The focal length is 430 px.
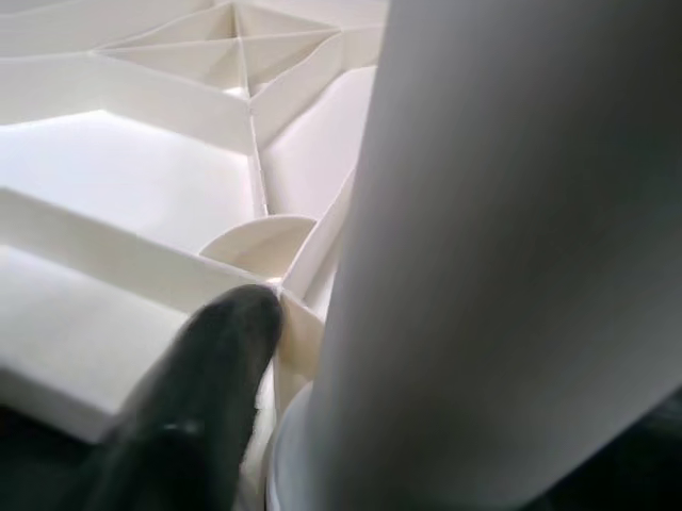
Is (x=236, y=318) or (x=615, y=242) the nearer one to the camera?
(x=615, y=242)

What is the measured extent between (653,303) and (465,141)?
22mm

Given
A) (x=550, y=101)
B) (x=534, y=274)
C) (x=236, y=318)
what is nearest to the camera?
(x=550, y=101)

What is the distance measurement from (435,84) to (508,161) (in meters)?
0.016

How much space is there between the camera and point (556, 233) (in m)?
0.038

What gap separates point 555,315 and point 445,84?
35 mm

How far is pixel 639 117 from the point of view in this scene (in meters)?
0.028

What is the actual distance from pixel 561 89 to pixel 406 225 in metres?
0.025

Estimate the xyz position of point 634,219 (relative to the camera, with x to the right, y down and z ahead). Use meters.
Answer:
(0.023, -0.002, 0.033)

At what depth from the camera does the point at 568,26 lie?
2.7cm

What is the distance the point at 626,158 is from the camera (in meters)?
0.030

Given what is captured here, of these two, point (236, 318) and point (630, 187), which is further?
point (236, 318)

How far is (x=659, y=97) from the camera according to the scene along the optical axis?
28 mm

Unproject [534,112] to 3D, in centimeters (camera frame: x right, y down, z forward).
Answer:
(1.3, -1.0, 3.0)

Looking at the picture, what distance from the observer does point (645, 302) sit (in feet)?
0.125

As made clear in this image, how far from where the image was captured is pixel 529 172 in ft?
0.110

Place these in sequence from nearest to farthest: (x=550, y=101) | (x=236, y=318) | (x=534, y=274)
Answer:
(x=550, y=101)
(x=534, y=274)
(x=236, y=318)

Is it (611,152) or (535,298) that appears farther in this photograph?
(535,298)

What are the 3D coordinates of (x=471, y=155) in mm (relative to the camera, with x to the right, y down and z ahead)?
(14, -10, 46)

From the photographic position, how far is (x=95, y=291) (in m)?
0.138

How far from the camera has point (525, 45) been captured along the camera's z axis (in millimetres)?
28

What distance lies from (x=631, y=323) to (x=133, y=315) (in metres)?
0.129
